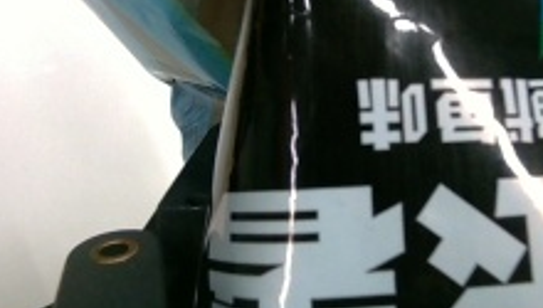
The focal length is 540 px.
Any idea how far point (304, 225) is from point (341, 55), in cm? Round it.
It's about 2 centimetres.

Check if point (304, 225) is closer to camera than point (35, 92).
Yes.

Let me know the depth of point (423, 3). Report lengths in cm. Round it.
It's roughly 6 centimetres from the lens.

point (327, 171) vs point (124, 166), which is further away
It's point (124, 166).

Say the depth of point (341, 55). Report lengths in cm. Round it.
6 centimetres.

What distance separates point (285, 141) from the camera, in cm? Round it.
Estimated at 6 centimetres.

